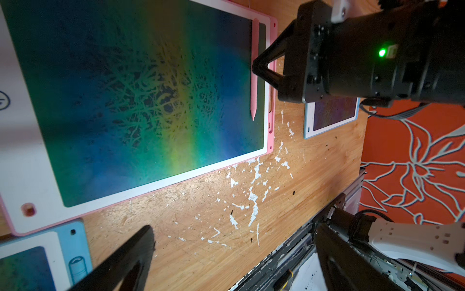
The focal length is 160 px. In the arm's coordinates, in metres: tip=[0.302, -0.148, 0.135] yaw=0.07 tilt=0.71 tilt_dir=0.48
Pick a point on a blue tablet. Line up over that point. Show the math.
Blue tablet: pixel (63, 249)
Spot straight below the gripper: (172, 173)
Offset right in the picture ~ -0.093 m
Offset up in the picture ~ -0.042 m
Picture right, in the arm's axes = (cos(yaw), sin(yaw)) = (cos(0.07), sin(0.07)) = (0.998, 0.070)
Picture up, in the arm's axes = (-sin(yaw), cos(yaw)) = (-0.070, 0.998)
Move = offset right * picture right + offset up * picture up = -0.093 * (0.998, 0.070) + (-0.042) * (-0.070, 0.998) = (-0.090, -0.048) m
Goal = tip + move = (0.302, -0.148) + (-0.090, -0.048) = (0.212, -0.196) m
Length of the move = sqrt((-0.090)**2 + (-0.048)**2) = 0.102 m
Lined up to begin with (within 0.02 m)? 0.102 >= 0.02, so no
